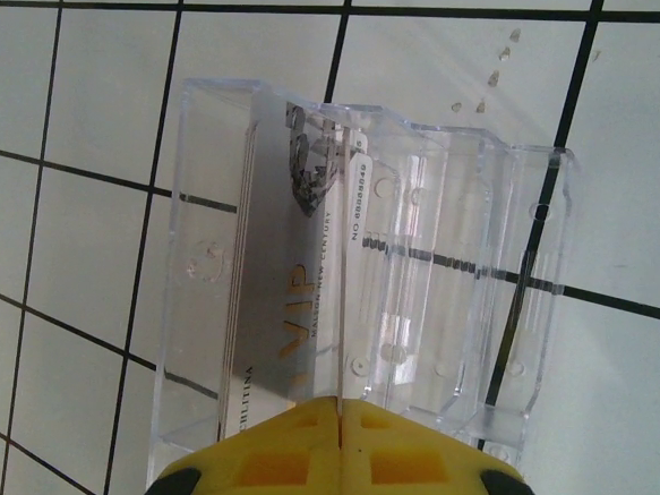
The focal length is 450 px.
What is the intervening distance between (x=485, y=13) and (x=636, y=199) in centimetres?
9.2

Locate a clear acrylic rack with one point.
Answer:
(468, 270)

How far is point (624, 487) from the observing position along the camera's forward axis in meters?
0.160

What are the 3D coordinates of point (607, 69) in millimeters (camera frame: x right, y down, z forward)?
(100, -64, 162)

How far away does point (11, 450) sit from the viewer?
0.313 metres

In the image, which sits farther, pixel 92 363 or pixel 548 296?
pixel 92 363

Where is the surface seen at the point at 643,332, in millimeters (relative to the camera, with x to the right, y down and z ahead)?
(112, 30, 158)

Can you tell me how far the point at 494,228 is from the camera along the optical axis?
17.8cm

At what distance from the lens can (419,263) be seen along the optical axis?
0.190 m

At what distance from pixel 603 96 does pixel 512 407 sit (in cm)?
12.2

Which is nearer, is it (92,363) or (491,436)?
(491,436)

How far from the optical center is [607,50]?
16.2cm

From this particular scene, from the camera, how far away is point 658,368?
0.156 m

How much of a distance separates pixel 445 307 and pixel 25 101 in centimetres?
30.3

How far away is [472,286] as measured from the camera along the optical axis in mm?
181

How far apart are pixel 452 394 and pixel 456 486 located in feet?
0.436

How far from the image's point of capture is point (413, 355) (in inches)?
7.52

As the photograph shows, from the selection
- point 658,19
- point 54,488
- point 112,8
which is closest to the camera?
point 658,19
